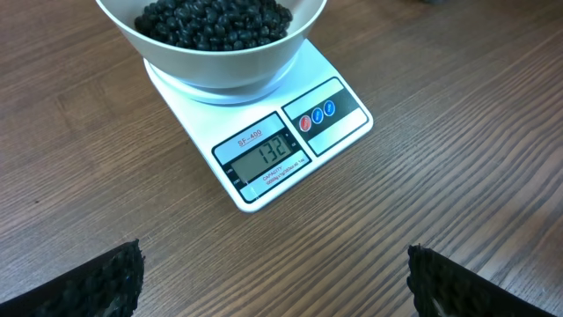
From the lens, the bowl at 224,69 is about 0.185 meters away.
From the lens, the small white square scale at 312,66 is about 0.276 meters away.
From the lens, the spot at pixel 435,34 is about 0.348 meters away.
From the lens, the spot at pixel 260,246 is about 0.234 meters away.
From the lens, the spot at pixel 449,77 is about 0.326 meters away.
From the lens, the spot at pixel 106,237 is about 0.222 meters away.
